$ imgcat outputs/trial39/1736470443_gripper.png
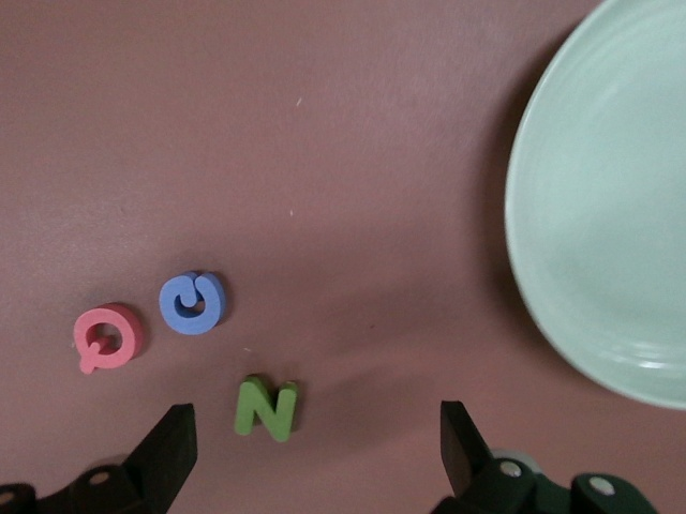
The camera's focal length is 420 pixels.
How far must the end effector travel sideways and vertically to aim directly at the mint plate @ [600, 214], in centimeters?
13.4 centimeters to the right and 7.6 centimeters up, then it's aligned.
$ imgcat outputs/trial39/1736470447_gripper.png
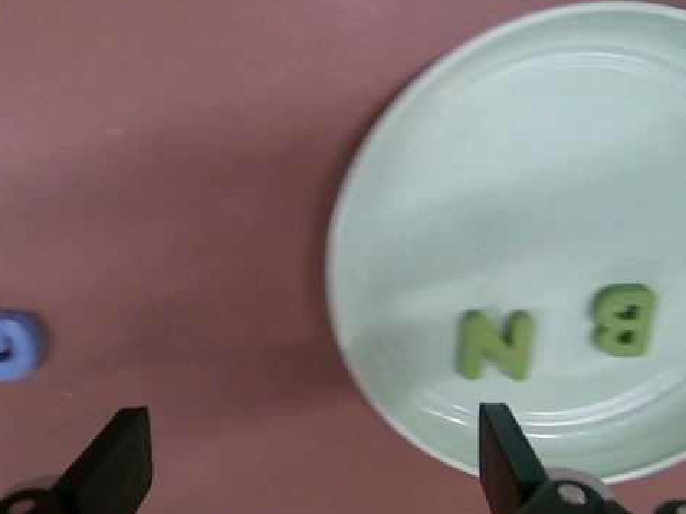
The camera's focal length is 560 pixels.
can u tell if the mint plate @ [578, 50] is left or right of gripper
Right, judging by the image.
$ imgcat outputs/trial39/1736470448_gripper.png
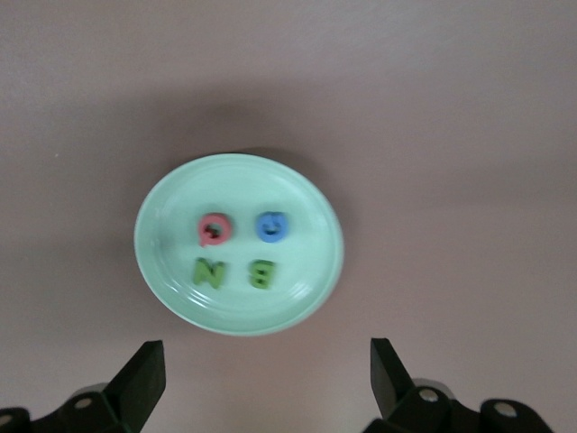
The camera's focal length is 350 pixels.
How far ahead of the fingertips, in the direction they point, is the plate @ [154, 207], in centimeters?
Close to 16.9 centimeters.
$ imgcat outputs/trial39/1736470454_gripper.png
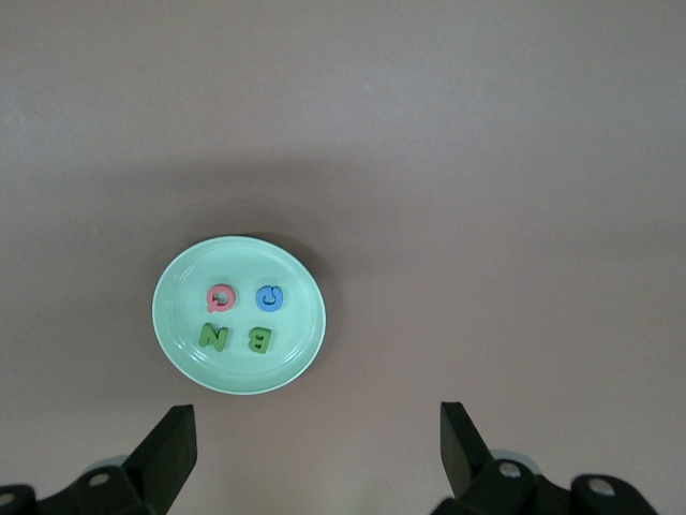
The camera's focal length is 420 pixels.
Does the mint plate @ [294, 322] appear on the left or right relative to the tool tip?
From what I can see, left.
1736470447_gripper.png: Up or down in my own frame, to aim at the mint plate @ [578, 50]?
Up, in the image.
